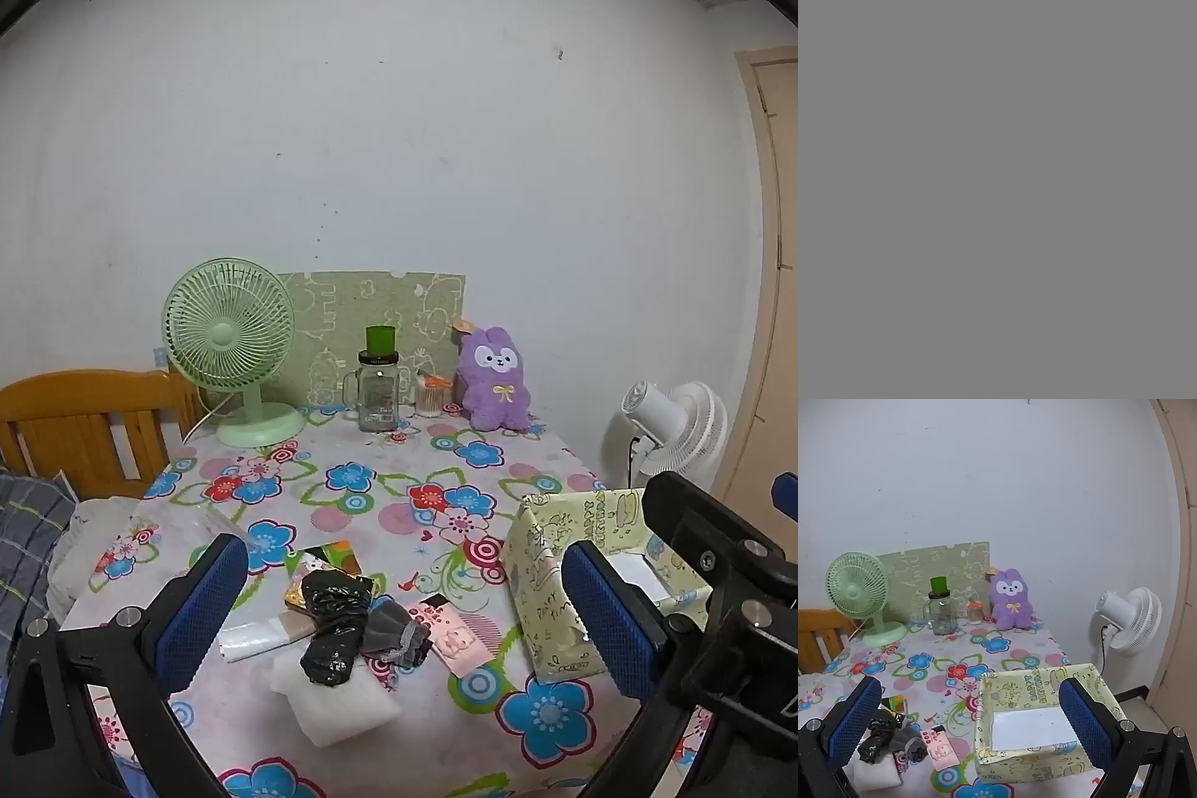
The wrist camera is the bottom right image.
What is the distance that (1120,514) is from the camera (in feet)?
2.600

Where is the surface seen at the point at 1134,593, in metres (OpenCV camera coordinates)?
(0.564, -0.033, 0.750)

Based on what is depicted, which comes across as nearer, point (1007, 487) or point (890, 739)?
point (890, 739)

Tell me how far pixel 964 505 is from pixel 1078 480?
18.60 inches

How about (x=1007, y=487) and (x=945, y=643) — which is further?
(x=1007, y=487)

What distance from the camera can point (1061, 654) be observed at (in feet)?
1.773

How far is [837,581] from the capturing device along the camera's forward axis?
499 millimetres

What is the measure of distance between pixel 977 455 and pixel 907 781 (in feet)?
3.014

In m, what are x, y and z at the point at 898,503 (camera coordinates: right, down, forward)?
(-0.346, -0.355, 0.671)

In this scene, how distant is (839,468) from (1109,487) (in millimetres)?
1118

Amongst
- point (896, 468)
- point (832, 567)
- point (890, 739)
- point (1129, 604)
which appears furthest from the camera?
point (1129, 604)

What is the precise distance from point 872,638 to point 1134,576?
1145 mm

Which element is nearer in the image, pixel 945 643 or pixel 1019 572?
pixel 945 643

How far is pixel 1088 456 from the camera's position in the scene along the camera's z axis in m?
0.706

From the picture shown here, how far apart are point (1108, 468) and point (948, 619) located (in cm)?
92.5

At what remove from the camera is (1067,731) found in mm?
293

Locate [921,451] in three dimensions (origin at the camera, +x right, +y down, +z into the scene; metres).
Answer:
(-0.257, -0.555, 0.624)

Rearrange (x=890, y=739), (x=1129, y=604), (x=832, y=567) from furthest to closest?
(x=1129, y=604), (x=832, y=567), (x=890, y=739)

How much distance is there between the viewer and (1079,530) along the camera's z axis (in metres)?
0.793

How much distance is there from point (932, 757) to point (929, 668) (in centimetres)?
26.8

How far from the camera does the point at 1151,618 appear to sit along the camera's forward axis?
61.1 centimetres

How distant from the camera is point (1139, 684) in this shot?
111.8cm

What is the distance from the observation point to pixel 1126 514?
79.6 centimetres
